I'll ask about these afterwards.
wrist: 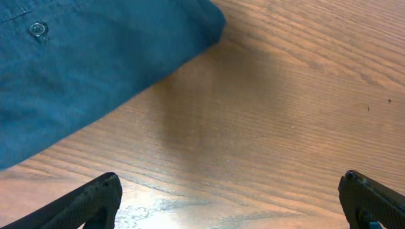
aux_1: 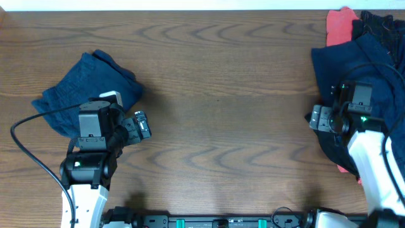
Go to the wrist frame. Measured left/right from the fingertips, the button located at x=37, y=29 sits 18.6 cm to the left.
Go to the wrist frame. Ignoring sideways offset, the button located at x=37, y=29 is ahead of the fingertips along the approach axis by 15.8 cm.
